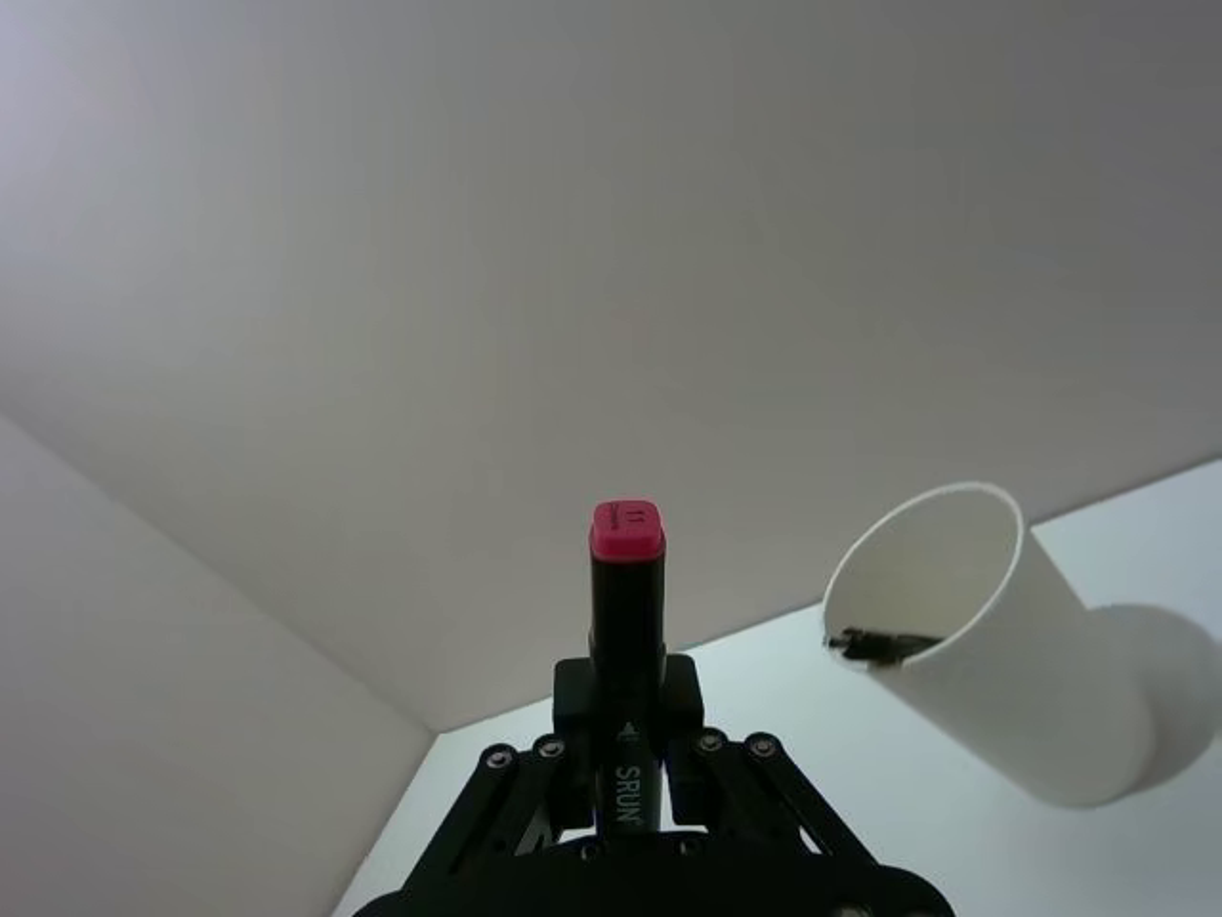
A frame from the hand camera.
<question>With the gripper opened to 1 inch, will the cap fit between the fingers?
1. No
2. Yes</question>
<answer>2</answer>
